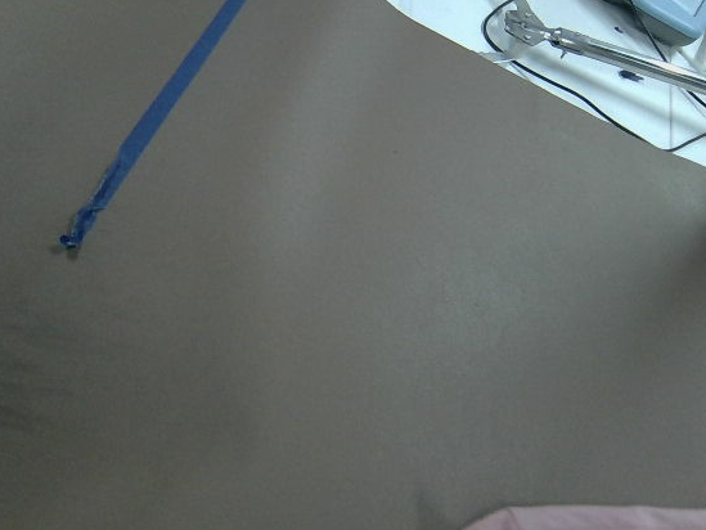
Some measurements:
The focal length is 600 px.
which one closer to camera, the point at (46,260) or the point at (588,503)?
the point at (46,260)
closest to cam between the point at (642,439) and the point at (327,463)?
the point at (327,463)
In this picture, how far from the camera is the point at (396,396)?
27.2 cm
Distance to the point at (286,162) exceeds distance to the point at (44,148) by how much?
4.4 cm
